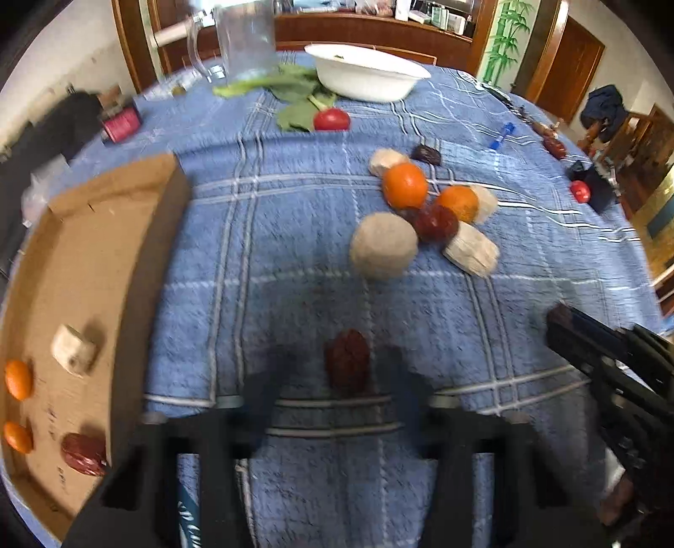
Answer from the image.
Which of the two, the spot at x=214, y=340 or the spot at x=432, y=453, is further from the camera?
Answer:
The spot at x=214, y=340.
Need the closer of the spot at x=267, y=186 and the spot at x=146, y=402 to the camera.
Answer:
The spot at x=146, y=402.
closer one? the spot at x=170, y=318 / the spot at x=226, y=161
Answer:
The spot at x=170, y=318.
